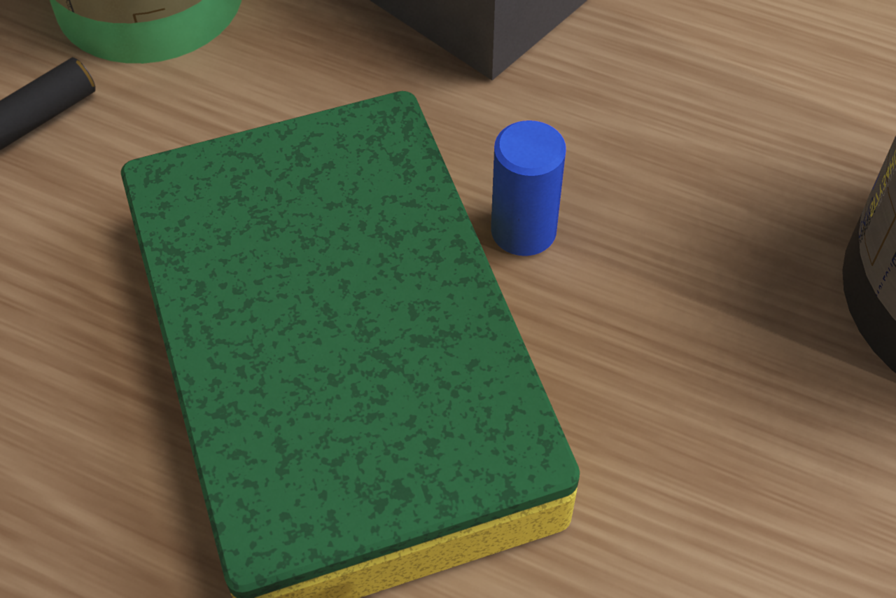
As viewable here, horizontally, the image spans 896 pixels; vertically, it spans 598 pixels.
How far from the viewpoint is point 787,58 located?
0.342 metres

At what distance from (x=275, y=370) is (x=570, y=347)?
7.2 centimetres

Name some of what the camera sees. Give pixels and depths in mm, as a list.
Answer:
- sponge [344,356]: 262 mm

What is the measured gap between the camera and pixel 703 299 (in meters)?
0.299

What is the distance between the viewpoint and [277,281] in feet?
0.895

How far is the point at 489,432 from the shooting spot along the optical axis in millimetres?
252

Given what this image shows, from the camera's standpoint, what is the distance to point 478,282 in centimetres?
27.2

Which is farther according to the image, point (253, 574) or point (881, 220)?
point (881, 220)

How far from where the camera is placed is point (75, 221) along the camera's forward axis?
313mm

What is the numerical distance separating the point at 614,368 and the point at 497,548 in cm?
5.3

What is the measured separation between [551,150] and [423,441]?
0.243 feet

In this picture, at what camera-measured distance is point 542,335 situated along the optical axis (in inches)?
11.57

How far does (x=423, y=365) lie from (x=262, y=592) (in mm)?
56

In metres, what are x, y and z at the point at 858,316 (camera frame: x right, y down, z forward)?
(0.095, 0.004, 0.293)

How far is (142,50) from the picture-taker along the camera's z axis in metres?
0.338

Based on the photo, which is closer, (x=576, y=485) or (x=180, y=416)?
(x=576, y=485)

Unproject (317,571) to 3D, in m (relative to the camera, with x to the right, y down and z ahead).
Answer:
(-0.025, 0.051, 0.239)
